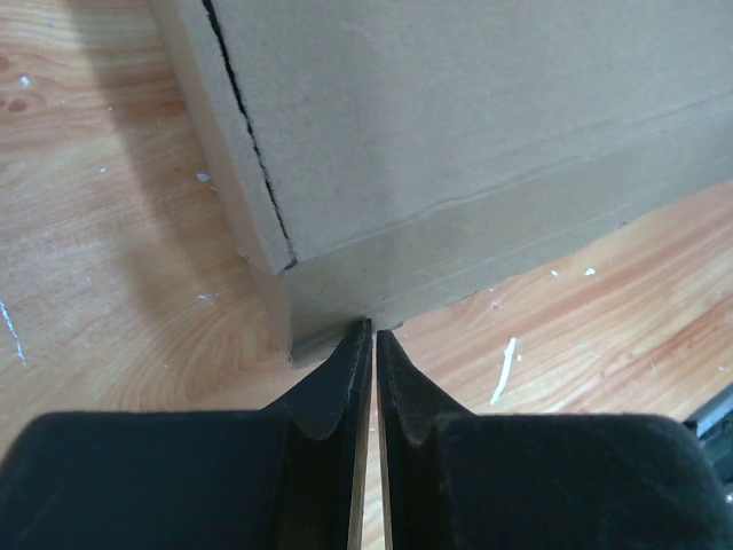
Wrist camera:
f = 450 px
> So how far away from us is the spot at pixel (167, 143) in this picture in mm? No need to be exact.
The camera is 140 millimeters from the spot at pixel (167, 143).
> For the spot at pixel (488, 345) and the spot at pixel (89, 190), whose distance to the camera is larger?
Farther: the spot at pixel (488, 345)
> Which of these is closer to the viewer: the spot at pixel (354, 367) or the spot at pixel (182, 371)?
That would be the spot at pixel (354, 367).
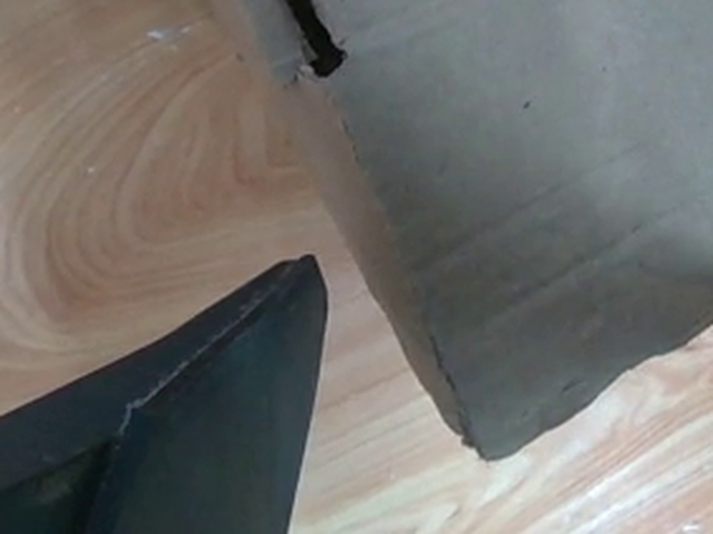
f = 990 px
> So how far away from us is the spot at pixel (187, 212) in this picture in mm? No need to be exact.
The camera is 188 millimeters from the spot at pixel (187, 212).
> For the spot at pixel (469, 505) and the spot at pixel (399, 1), whose distance to the camera is larger?
Farther: the spot at pixel (469, 505)
> Which of these is closer to the viewer: the spot at pixel (605, 439) or the spot at pixel (137, 134)?
That would be the spot at pixel (137, 134).
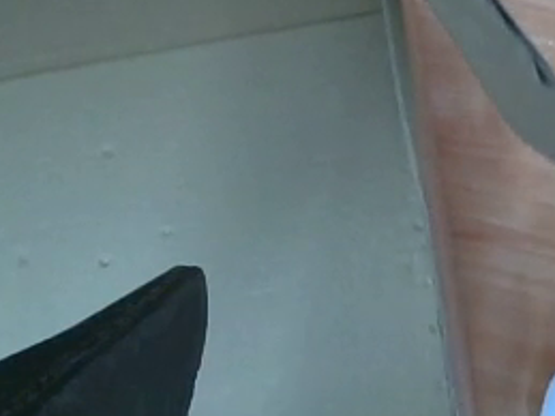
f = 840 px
> So how far away from us is the spot at pixel (103, 185) in this picture in mm? No need to be exact.
The camera is 307 millimeters from the spot at pixel (103, 185).
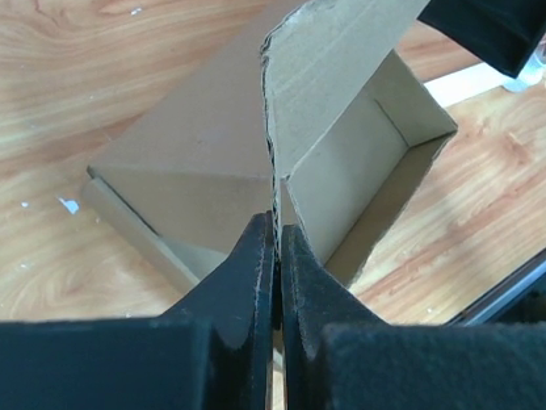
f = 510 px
> So how far away from us is the spot at pixel (248, 279) in this picture in mm? No need to be exact.
The camera is 99 millimeters from the spot at pixel (248, 279).
